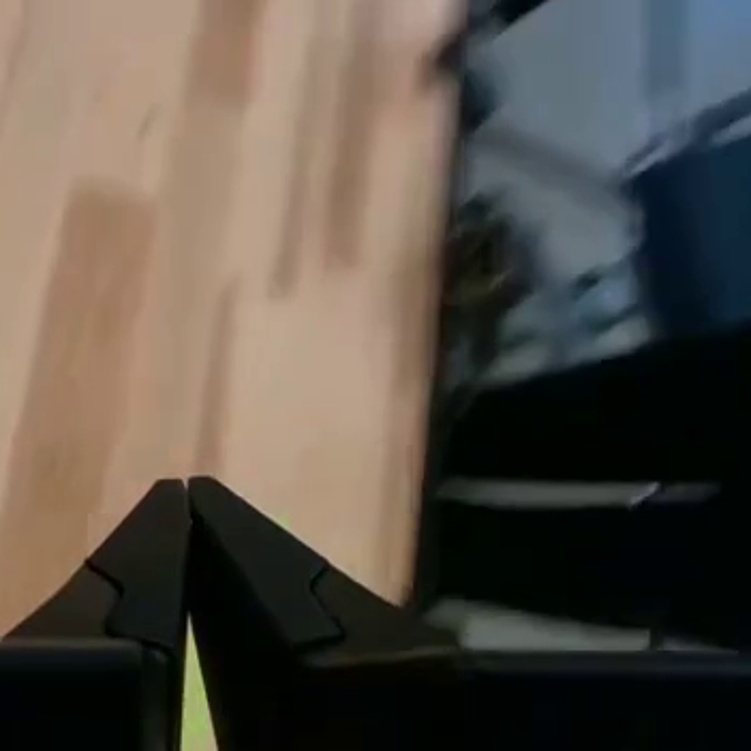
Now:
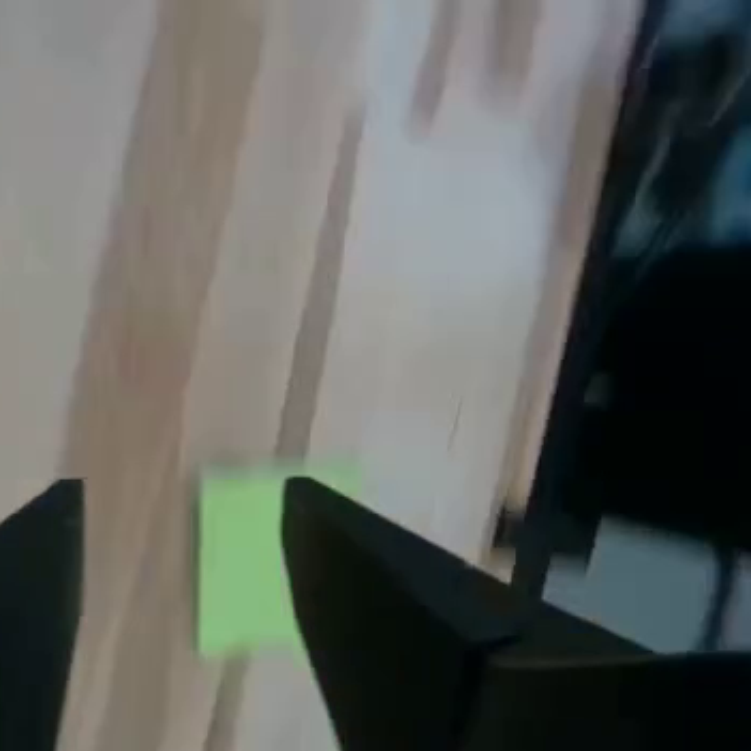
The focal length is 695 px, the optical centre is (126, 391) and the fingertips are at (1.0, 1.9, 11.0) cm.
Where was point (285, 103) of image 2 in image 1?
[171, 280]
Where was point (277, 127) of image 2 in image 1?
[165, 298]
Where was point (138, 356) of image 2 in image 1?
[57, 475]
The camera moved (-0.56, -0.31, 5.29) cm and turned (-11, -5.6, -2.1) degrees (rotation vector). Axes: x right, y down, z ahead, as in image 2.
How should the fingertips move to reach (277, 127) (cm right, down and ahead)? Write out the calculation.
Same point in image 1: (165, 298)
Lens distortion: small
Corrected for the turn = (165, 298) rotated by (11, 5.6, 2.1) degrees = (243, 158)
Shift in x = 243 - 277 = -34 px
Pixels from centre = 243 - 126 = 117 px
Depth = (focal length × move right - pixels from centre × move ahead) / shift = (695 × (-0.56) - 117 × 5.29) / (-34) = (-389.2 - 618.93) / (-34) = -1008.13 / (-34) = 29.7 cm
Right of the camera = (x - centre x) × depth / focal length = (277 - 126) × 29.7 / 695 = 6.5 cm
Down from the camera = (y - centre y) × depth / focal length = (127 - 391) × 29.7 / 695 = -11.3 cm
From the fingertips = (right, down, depth) - fingertips = (6.5, -11.3, 29.7) - (1.0, 1.9, 11.0) = (5.5, -13.2, 18.7) cm
Between the fingers? no
